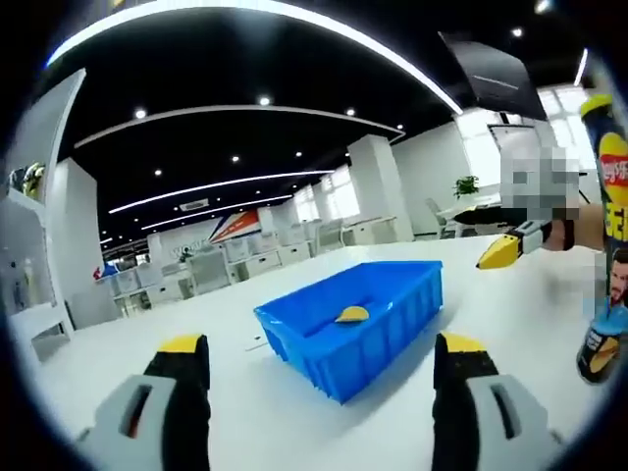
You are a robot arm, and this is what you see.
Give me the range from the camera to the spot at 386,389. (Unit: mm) 154 millimeters
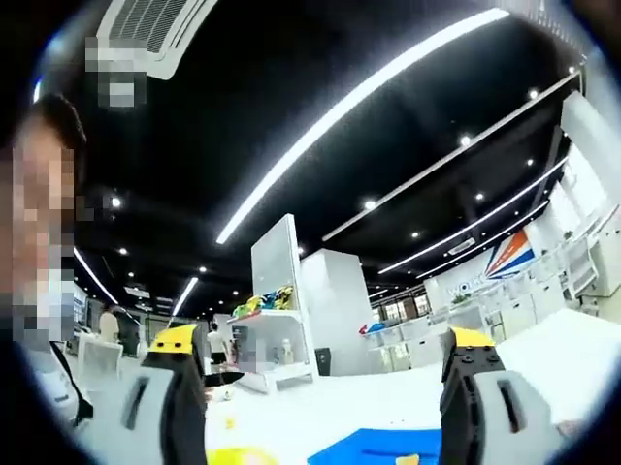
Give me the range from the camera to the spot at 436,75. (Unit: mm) 1415 millimeters
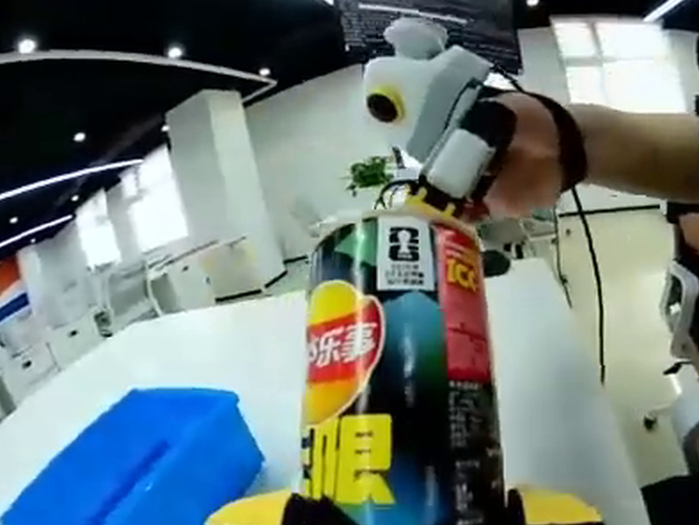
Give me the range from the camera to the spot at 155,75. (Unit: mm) 3329 millimeters
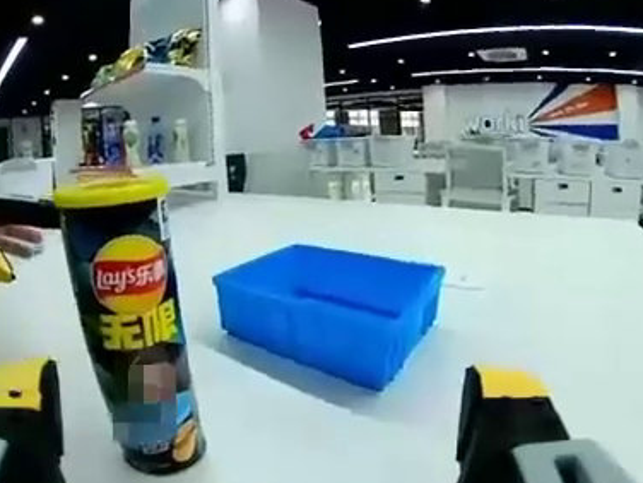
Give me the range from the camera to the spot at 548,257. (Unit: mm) 611 millimeters
